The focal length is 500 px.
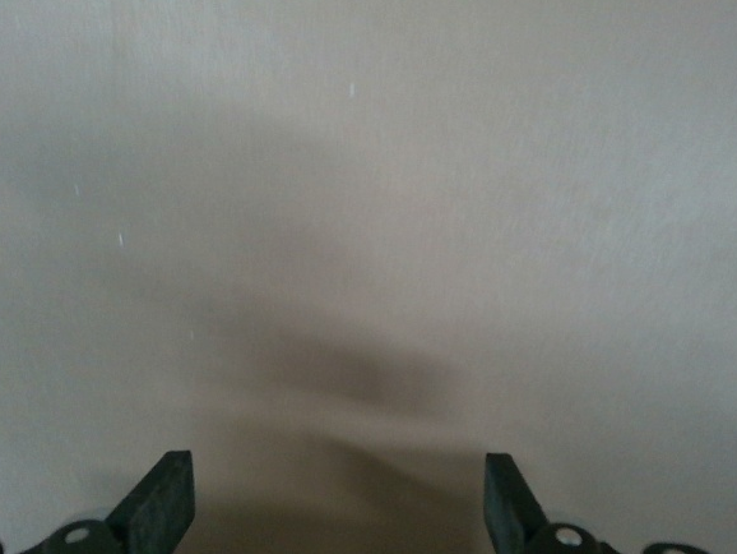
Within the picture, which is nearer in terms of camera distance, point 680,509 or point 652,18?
point 652,18

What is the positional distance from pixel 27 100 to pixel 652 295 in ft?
0.83

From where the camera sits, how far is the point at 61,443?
0.22 m

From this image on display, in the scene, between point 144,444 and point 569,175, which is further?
point 144,444

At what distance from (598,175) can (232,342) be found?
0.518ft

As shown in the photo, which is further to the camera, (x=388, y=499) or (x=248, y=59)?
(x=388, y=499)

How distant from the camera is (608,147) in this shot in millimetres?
183

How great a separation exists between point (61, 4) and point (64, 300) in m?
0.11

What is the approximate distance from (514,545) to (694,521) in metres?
0.15

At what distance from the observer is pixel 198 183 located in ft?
0.63

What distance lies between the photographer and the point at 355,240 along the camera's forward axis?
0.637ft

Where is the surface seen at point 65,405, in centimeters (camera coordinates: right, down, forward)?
(-13.3, 5.6, 21.4)

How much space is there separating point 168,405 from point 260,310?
0.06 m

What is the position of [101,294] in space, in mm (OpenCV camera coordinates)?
(-111, 7, 204)

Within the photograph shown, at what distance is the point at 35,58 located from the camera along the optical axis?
18.8 centimetres

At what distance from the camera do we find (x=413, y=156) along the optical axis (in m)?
0.19

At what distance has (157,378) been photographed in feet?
0.69

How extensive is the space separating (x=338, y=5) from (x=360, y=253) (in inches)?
3.52

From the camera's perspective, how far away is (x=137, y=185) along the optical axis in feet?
0.64

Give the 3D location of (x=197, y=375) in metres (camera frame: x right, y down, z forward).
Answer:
(-0.073, 0.042, 0.208)

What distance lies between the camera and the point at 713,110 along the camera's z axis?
0.585 ft
